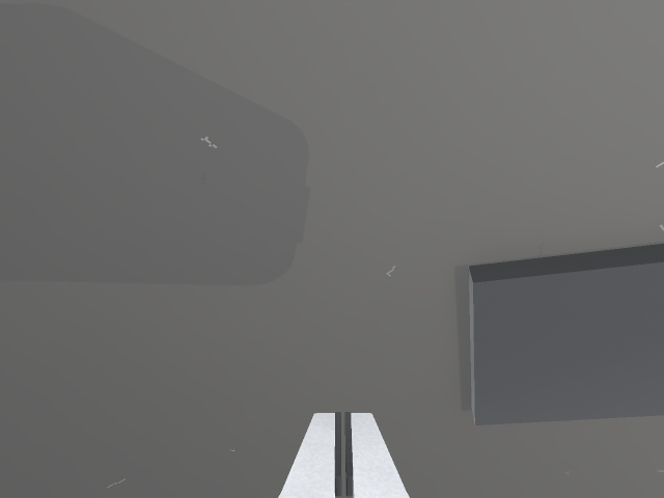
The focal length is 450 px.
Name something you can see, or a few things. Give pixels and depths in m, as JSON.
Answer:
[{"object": "tile", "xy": [568, 337], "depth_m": 0.174}]

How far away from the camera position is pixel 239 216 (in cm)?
15.4

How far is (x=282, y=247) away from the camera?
0.163 meters

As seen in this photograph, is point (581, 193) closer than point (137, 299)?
Yes

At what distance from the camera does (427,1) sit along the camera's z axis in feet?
0.355

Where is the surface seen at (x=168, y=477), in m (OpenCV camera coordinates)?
(-0.112, 0.156, 0.305)

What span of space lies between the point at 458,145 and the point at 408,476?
232 millimetres

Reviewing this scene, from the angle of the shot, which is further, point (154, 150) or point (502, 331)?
point (502, 331)

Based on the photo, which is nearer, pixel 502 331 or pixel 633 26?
pixel 633 26

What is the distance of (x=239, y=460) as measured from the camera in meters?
0.281

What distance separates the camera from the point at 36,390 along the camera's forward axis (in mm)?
238

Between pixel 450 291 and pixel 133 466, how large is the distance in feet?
0.822

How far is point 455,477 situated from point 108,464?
0.227 meters

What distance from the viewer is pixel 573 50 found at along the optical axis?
114mm

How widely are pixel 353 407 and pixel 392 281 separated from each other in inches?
3.69

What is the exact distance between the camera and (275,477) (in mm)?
296

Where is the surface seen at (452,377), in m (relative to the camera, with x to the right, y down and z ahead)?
(0.057, 0.060, 0.210)

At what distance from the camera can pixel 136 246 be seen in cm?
16.6
